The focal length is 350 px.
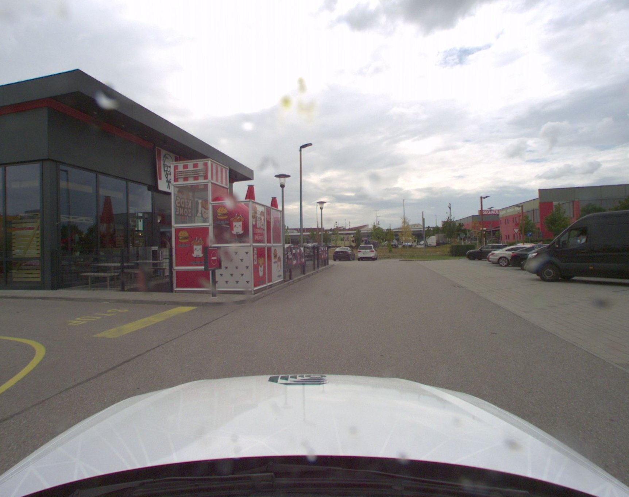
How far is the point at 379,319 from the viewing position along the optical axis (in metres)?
7.15

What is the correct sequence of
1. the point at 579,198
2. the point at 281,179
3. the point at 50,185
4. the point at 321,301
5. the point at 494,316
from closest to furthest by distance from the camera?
the point at 494,316 < the point at 321,301 < the point at 50,185 < the point at 281,179 < the point at 579,198

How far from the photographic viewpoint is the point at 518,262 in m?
20.8

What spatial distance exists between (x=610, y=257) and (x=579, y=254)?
35.0 inches

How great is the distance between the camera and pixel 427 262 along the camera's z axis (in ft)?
96.7

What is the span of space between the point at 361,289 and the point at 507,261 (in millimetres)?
16607

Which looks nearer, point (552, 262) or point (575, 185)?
point (552, 262)

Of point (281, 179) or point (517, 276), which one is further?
point (517, 276)

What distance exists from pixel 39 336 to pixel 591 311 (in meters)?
10.9

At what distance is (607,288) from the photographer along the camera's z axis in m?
11.9

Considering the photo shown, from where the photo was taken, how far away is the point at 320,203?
74.8 ft

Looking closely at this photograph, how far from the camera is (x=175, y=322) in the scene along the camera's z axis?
665 cm

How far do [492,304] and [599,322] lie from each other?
2.25m

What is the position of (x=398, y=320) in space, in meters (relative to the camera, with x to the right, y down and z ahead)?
(1.60, 1.37, 7.05)

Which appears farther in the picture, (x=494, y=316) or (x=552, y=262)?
(x=552, y=262)

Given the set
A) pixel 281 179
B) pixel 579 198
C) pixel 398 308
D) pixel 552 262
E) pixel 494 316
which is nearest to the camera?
pixel 494 316

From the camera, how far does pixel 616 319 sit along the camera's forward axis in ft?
24.3

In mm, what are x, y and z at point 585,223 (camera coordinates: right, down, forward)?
(9853, -928, 13625)

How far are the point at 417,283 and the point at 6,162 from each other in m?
14.6

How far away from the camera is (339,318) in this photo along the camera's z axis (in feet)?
23.4

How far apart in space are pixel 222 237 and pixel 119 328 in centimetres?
470

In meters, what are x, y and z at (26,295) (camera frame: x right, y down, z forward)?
(-8.28, 1.33, 9.64)

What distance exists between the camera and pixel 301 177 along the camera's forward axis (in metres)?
16.4
